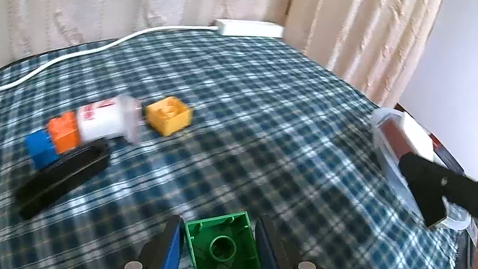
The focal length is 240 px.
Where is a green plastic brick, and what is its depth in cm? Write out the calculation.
Position in the image: (222, 244)
Opposite edges: (190, 255), (254, 240)
Size in pixels = √((254 − 190)² + (255 − 240)²) = 66 px
Physical size ≈ 3.2 cm
Depth = focal length × physical size / size in pixels = 240 × 3.2 / 66 = 11.6 cm
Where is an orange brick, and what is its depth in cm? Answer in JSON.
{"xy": [61, 128], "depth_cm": 18.7}
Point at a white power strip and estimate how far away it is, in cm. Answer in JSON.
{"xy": [226, 26], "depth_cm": 45.2}
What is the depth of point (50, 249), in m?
0.131
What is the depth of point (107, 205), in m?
0.166
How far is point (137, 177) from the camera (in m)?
0.188
